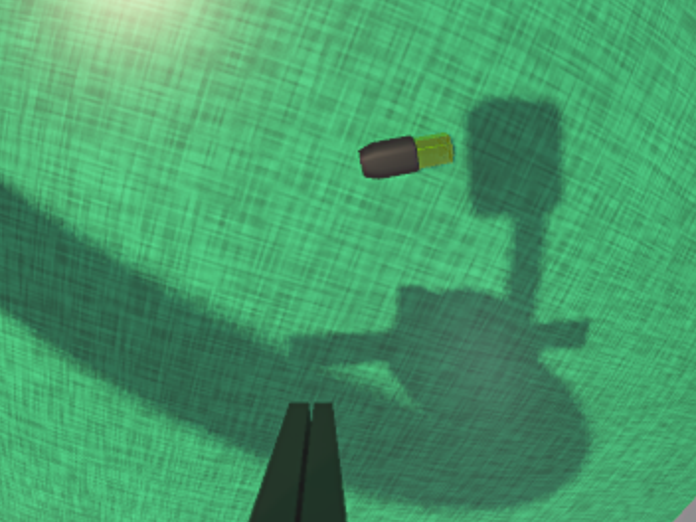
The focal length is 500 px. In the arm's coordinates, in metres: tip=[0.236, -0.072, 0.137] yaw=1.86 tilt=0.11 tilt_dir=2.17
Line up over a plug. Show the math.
Plug: pixel (404, 155)
Going straight down, the gripper lands at: (304, 235)
Gap right in the image ≈ 0.041 m
Gap up in the image ≈ 0.037 m
Image right, in the arm's axes = (cos(yaw), sin(yaw)) = (cos(1.86), sin(1.86)) = (-0.285, 0.958)
Image up, in the arm's axes = (-sin(yaw), cos(yaw)) = (-0.958, -0.285)
Move = gap right × image right + gap up × image up = 0.041 × (-0.285, 0.958) + 0.037 × (-0.958, -0.285) = (-0.047, 0.029) m
Goal = tip + move = (0.236, -0.072) + (-0.047, 0.029) = (0.189, -0.043) m
Length of the move = √((-0.047)² + 0.029²) = 0.055 m
Already lined up (within 0.02 m)? 0.055 ≥ 0.02, so no
